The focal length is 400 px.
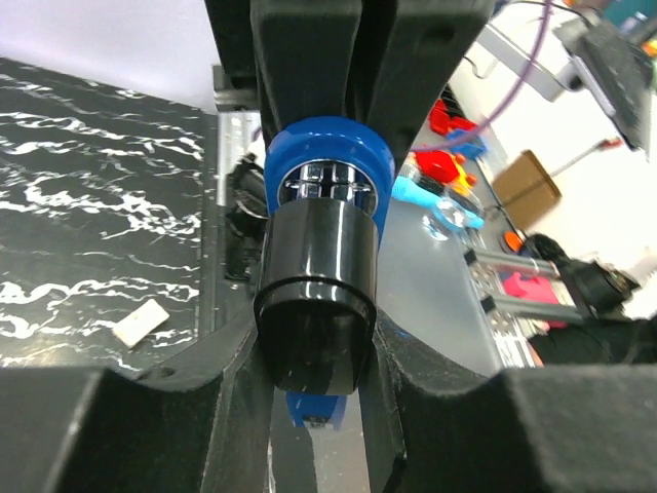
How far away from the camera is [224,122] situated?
0.735 m

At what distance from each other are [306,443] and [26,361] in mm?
316

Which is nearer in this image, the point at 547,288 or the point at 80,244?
the point at 80,244

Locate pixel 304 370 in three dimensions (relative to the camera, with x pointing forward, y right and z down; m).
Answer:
(0.115, -0.005, 0.034)

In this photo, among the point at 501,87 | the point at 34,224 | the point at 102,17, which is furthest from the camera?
the point at 501,87

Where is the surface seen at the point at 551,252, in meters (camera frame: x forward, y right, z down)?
(2.067, 1.195, 0.012)

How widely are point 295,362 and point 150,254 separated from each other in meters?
0.472

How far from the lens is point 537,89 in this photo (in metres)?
0.670

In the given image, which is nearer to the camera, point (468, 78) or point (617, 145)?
point (617, 145)

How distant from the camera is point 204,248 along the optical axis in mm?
572

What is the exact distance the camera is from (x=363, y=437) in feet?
0.311

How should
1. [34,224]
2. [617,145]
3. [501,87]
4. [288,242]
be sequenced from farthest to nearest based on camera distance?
1. [501,87]
2. [617,145]
3. [34,224]
4. [288,242]

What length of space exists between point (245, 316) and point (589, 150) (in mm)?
2682

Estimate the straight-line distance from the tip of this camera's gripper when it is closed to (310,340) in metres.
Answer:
0.042

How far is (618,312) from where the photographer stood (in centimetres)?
88.7

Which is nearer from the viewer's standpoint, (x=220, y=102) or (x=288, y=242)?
(x=288, y=242)

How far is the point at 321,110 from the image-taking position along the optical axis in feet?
0.354

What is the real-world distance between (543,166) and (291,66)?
2.773 m

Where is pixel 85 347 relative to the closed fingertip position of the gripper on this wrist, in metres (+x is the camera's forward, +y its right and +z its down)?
(0.286, -0.255, 0.089)

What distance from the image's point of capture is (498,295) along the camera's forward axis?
0.780 m

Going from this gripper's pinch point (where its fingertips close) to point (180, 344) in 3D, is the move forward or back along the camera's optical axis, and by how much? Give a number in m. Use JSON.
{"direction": "forward", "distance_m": 0.332}

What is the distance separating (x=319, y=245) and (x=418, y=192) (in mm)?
747

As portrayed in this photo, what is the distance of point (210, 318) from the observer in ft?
1.707

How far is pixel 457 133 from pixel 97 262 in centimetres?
285.3

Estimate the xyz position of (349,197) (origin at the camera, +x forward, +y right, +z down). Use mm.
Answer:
(117, 8, -15)

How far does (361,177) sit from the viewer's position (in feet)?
0.390

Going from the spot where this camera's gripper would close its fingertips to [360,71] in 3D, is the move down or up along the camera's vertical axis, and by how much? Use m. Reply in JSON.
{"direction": "up", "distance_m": 0.064}
